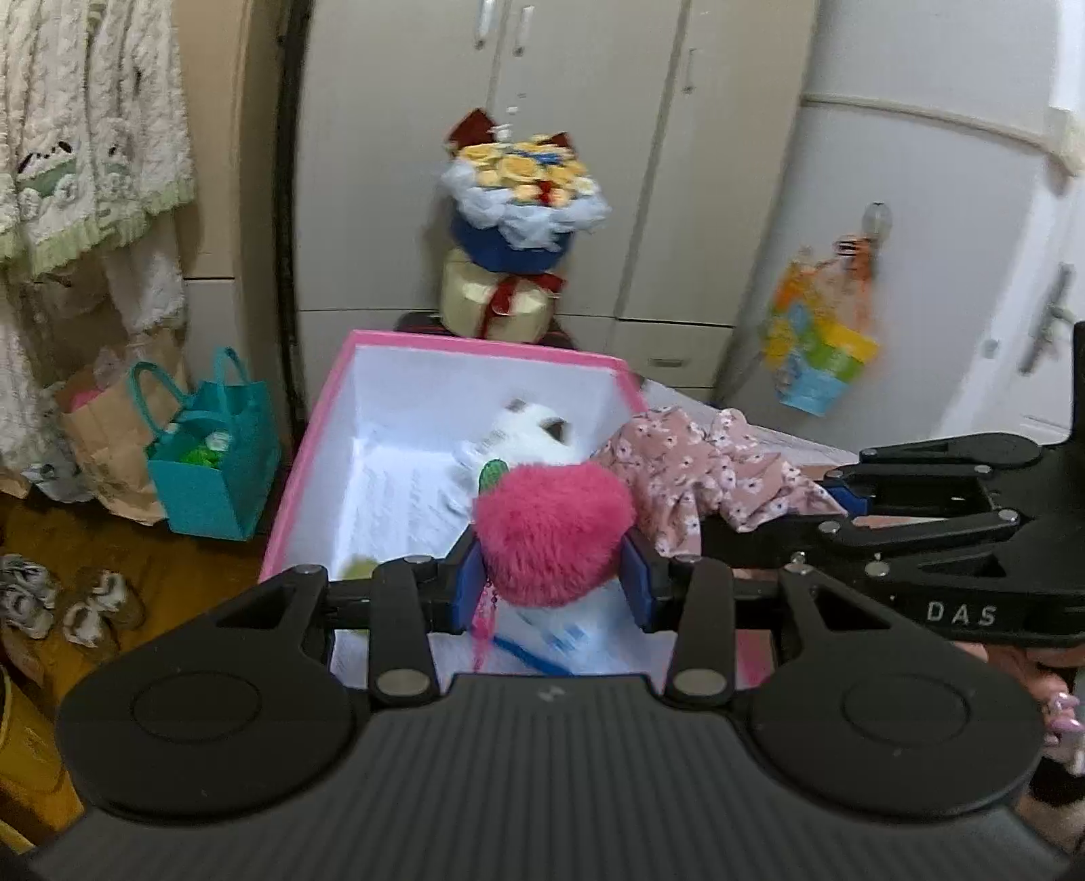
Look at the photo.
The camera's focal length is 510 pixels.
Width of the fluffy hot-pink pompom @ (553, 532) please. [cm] about 4.2 cm
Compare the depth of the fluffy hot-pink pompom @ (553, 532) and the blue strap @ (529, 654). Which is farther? the blue strap
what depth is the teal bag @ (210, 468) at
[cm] about 69.9 cm
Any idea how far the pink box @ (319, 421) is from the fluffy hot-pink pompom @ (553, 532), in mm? about 180 mm
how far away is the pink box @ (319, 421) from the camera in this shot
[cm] about 25.7 cm
